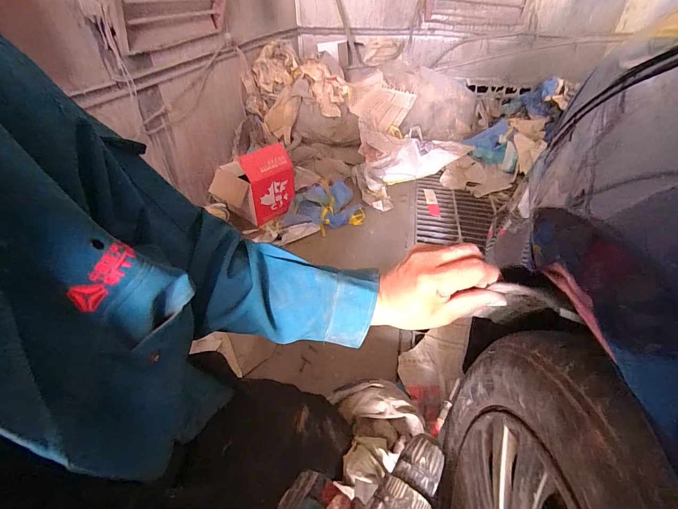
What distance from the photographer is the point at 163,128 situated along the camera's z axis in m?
1.14

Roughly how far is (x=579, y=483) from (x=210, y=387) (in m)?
0.47

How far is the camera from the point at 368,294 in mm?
376

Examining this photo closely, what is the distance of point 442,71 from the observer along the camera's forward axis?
2343mm

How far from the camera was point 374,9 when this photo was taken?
2.22m

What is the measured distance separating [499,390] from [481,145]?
1.79m

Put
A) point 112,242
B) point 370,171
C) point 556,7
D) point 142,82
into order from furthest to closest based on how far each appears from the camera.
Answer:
point 556,7, point 370,171, point 142,82, point 112,242

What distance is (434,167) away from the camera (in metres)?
1.70

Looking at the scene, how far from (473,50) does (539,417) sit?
2605 millimetres

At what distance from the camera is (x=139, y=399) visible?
9.73 inches

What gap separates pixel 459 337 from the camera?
35.50 inches

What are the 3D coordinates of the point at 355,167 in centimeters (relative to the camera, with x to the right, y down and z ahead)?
(8.3, -44.5, 166.2)

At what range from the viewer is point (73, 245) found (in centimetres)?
20.1

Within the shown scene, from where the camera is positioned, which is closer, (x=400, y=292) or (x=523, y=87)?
(x=400, y=292)

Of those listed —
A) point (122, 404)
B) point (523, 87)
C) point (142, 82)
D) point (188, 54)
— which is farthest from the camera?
point (523, 87)

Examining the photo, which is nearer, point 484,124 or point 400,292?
point 400,292

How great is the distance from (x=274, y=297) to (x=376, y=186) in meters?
1.27

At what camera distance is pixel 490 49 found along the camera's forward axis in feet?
7.32

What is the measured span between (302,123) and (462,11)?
1.35 m

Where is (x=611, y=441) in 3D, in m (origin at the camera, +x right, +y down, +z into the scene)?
(0.184, 0.126, 0.219)

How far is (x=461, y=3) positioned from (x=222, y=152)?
5.868 feet

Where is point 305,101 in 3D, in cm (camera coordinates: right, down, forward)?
(-17.8, -80.4, 171.6)
